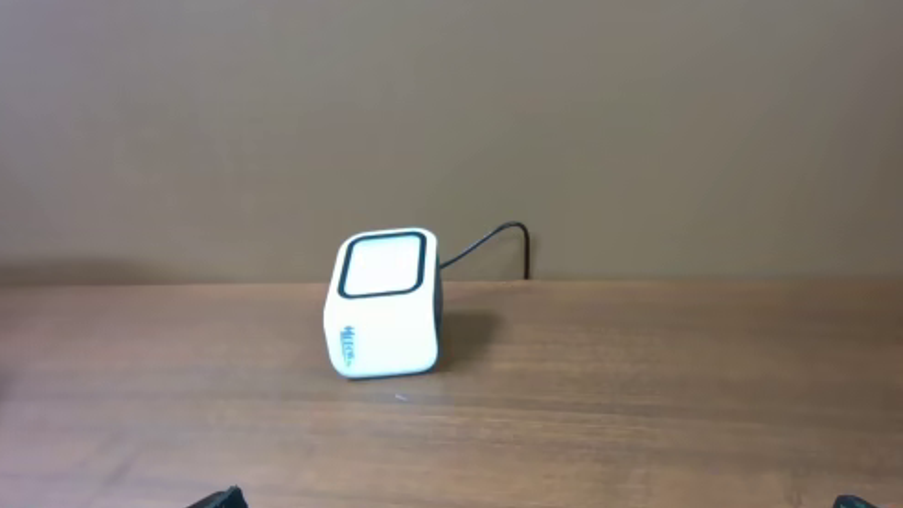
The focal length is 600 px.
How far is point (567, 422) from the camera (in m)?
0.420
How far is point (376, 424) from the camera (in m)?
0.436
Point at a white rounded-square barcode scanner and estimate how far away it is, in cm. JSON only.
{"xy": [381, 315], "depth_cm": 47.6}
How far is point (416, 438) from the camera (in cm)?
41.6
